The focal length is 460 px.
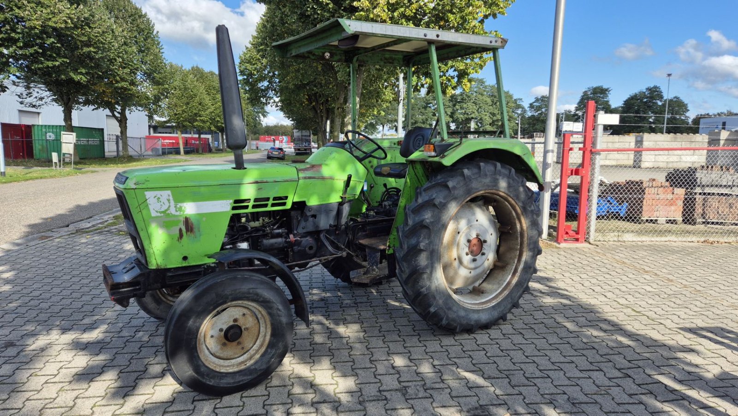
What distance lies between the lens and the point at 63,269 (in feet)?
18.0

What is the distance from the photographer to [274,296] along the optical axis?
286 centimetres

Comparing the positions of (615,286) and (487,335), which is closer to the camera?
(487,335)

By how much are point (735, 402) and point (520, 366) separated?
4.05ft

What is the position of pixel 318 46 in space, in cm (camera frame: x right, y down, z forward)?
(-41, -132, 375)

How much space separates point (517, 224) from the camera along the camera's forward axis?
13.0 ft

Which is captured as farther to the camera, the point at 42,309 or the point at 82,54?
the point at 82,54

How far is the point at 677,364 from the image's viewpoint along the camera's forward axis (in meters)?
3.25

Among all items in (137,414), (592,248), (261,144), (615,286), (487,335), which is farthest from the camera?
(261,144)

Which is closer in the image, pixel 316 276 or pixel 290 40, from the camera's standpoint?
pixel 290 40

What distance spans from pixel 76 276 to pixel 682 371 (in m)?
5.86

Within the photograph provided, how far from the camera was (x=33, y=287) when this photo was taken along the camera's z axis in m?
4.83

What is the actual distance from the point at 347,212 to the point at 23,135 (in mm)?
31717

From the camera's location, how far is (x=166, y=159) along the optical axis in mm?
33625

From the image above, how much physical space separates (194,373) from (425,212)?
1848 millimetres

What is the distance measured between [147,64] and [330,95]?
12.4m

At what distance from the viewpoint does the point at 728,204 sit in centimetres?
805

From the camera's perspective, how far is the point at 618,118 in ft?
23.0

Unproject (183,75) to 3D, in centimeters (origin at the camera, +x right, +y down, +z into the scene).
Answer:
(-1690, -1212, 4181)

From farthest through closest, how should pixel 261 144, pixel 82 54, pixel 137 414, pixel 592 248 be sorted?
pixel 261 144 → pixel 82 54 → pixel 592 248 → pixel 137 414

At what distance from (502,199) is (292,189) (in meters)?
1.74

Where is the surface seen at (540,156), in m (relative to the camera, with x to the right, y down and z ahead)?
(5.89, -1.77, 15.70)

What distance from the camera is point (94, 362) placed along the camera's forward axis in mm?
3230
